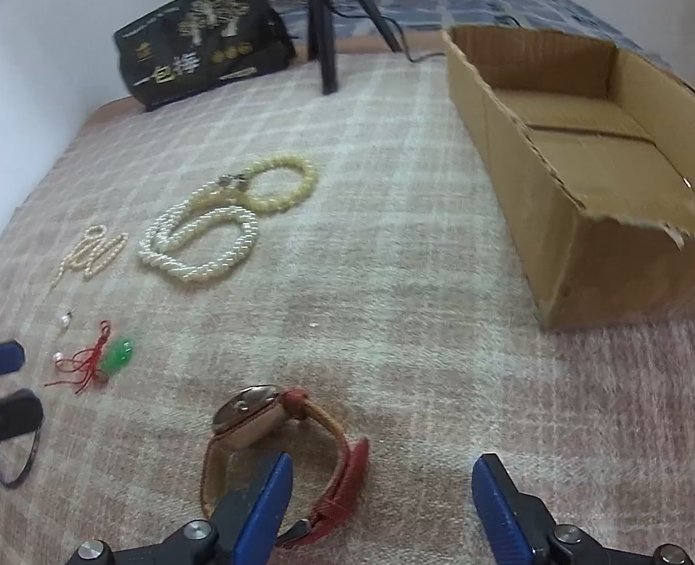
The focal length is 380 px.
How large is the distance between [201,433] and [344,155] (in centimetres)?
19.2

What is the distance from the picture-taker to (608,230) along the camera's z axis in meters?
0.094

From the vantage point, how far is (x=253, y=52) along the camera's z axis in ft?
1.319

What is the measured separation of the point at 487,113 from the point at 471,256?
0.243ft

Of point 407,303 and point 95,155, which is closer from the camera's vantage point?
point 407,303

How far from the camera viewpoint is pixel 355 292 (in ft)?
0.567

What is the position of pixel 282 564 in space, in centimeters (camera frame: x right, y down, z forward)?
(-2.6, 9.7, 10.6)

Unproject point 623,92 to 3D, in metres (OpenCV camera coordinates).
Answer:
(0.232, -0.185, 0.242)

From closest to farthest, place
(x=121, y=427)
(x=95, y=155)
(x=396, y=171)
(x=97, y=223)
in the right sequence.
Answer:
(x=121, y=427), (x=396, y=171), (x=97, y=223), (x=95, y=155)

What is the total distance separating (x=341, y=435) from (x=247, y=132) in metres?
0.280

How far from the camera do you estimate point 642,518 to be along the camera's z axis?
0.086 m

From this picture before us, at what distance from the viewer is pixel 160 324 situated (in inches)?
7.43

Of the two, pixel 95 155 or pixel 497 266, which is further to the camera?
pixel 95 155

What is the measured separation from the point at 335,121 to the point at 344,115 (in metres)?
0.011

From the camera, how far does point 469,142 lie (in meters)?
0.238

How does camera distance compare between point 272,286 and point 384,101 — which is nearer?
point 272,286

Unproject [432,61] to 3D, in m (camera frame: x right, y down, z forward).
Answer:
(0.084, -0.246, 0.359)

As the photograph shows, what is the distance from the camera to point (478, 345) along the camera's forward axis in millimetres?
145

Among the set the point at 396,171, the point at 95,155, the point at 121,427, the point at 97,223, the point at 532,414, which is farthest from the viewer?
the point at 95,155

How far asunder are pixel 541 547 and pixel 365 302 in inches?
4.89

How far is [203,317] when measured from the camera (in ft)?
0.605

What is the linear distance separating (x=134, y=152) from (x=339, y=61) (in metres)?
0.253

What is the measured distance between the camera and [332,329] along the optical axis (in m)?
0.163
